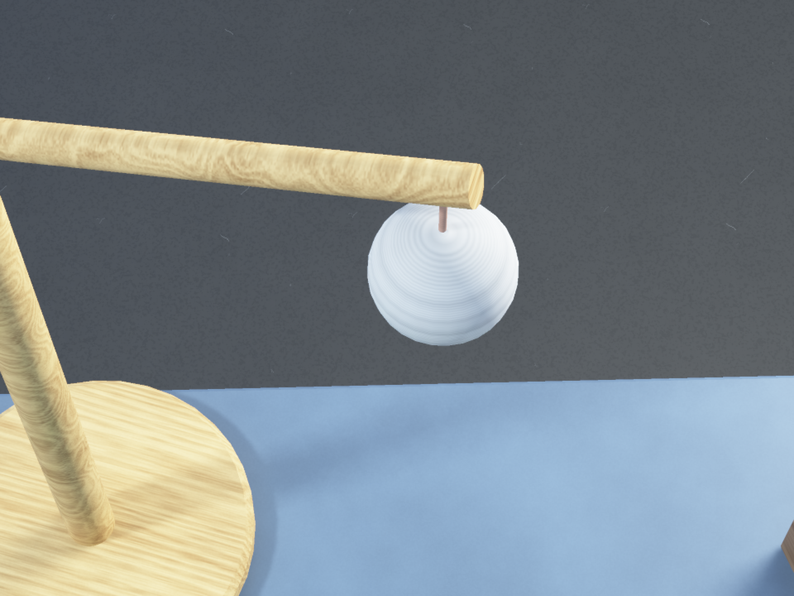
| depth reading for the ball at pixel (x=442, y=273) (m) | 0.48 |
| pixel (x=143, y=505) camera depth (m) | 0.77 |
| line length pixel (x=235, y=128) to the ball at pixel (x=442, y=273) (m) | 1.38 |
| distance between pixel (x=606, y=159) and pixel (x=143, y=505) (m) | 1.11 |
| depth to pixel (x=606, y=159) (m) | 1.82 |
| pixel (x=128, y=284) observed depth (m) | 1.75 |
| pixel (x=128, y=284)–pixel (x=435, y=64) distance (m) | 0.38 |
